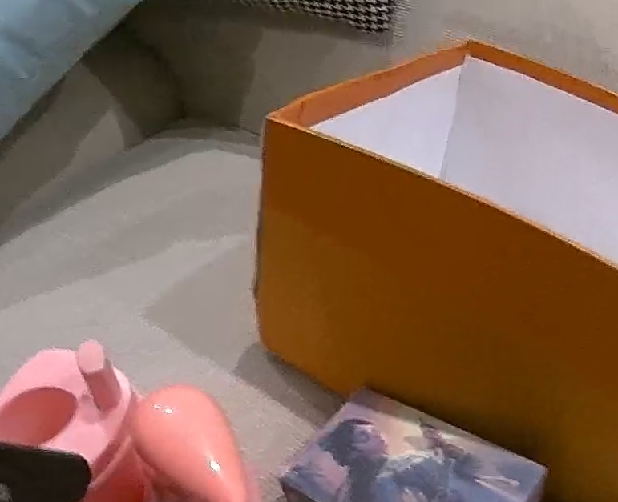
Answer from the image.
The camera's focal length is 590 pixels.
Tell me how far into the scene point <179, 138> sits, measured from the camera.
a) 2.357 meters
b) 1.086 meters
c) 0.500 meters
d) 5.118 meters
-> c
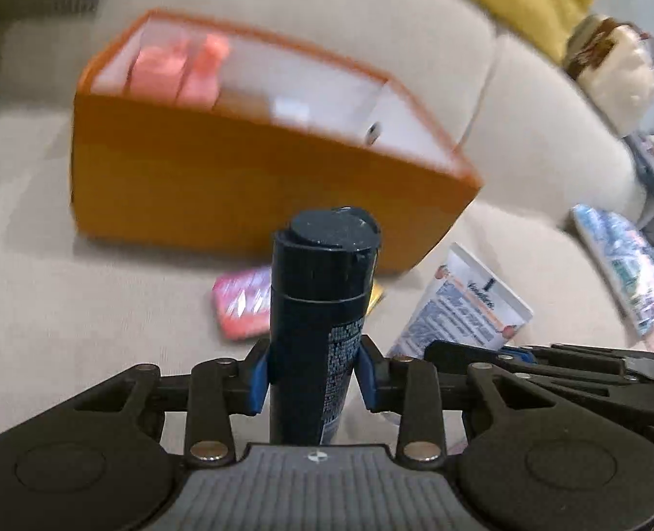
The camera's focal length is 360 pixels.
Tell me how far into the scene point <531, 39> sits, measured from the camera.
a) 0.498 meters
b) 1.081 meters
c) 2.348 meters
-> a
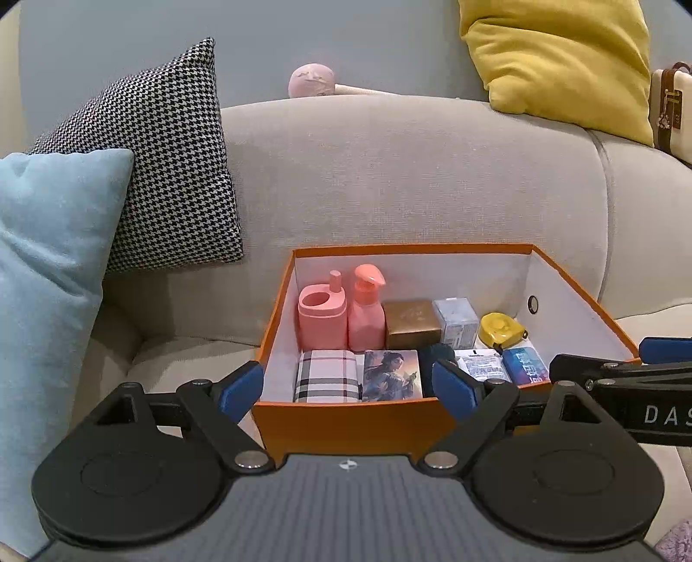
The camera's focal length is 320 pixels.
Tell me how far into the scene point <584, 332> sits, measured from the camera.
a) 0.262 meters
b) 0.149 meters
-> a
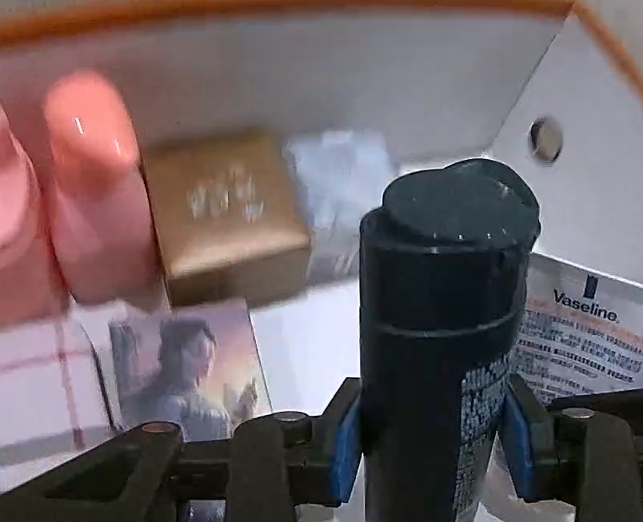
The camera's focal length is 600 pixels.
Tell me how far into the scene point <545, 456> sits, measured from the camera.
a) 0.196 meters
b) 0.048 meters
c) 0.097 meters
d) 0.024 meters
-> c
